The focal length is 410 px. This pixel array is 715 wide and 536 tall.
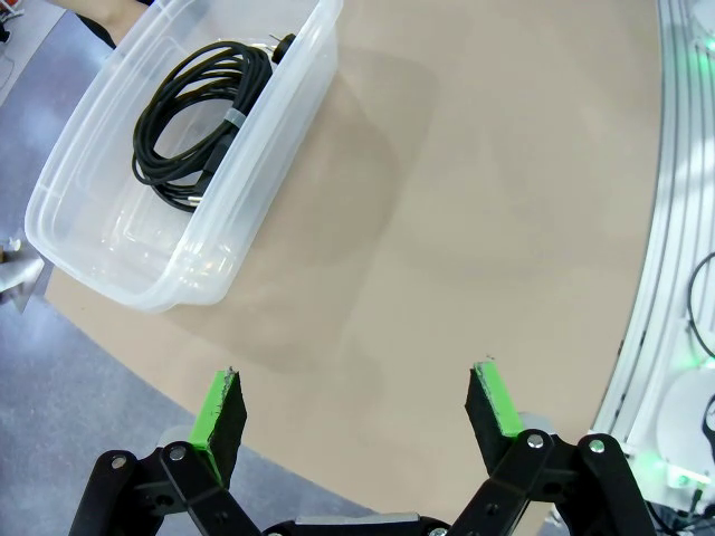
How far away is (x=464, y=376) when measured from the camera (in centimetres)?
31.6

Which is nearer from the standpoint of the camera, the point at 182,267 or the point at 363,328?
the point at 182,267

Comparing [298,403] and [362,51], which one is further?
[362,51]

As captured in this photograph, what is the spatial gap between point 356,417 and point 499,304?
0.152m

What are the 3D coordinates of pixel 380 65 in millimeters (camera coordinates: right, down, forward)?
(25, -223, 392)

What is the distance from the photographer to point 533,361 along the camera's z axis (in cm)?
31.0

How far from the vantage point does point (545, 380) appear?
305 mm

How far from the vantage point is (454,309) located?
1.082 ft

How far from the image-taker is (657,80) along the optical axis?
0.347 metres

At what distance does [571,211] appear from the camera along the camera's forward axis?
1.090 feet

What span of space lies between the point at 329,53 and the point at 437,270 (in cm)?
22.7

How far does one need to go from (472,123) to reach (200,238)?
0.888 feet

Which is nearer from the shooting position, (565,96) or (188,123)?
(565,96)

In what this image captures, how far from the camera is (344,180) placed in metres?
0.368

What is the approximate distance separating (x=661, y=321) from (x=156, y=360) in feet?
1.980

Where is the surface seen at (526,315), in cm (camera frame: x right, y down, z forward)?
(14.3, 3.4, 31.9)

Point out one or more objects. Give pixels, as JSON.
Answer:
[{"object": "clear bin", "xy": [240, 240]}]

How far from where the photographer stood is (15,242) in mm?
1578
